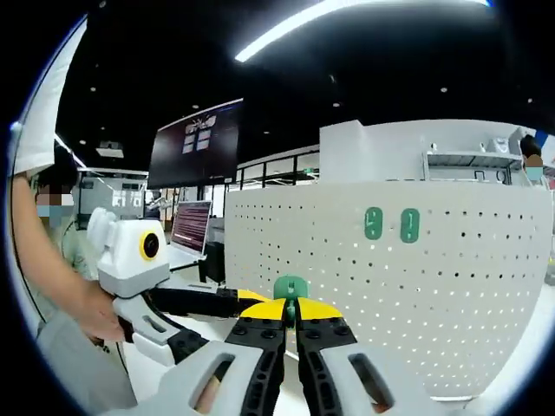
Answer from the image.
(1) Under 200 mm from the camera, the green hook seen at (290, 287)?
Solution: yes
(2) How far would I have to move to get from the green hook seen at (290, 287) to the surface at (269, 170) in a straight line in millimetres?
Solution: 4693
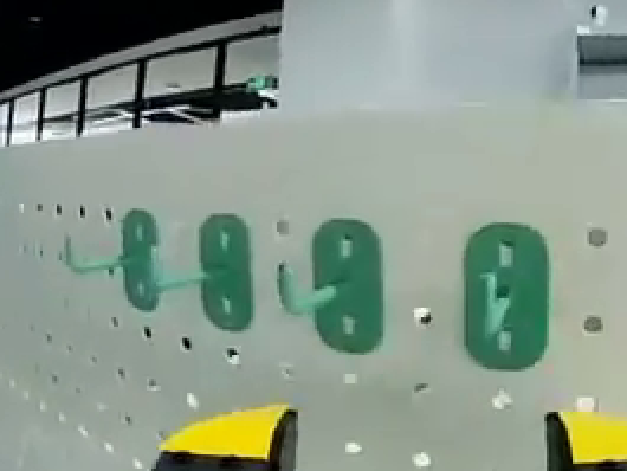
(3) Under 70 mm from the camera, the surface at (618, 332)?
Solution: no
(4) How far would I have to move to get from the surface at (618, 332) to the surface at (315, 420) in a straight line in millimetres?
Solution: 109
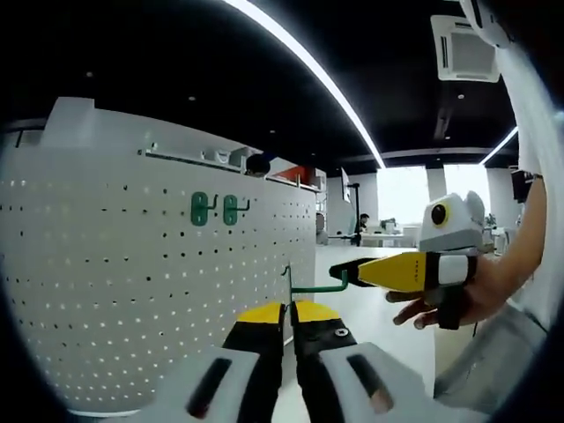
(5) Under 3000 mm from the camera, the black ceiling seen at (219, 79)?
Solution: yes
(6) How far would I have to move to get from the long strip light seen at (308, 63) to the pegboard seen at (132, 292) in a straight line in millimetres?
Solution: 2134
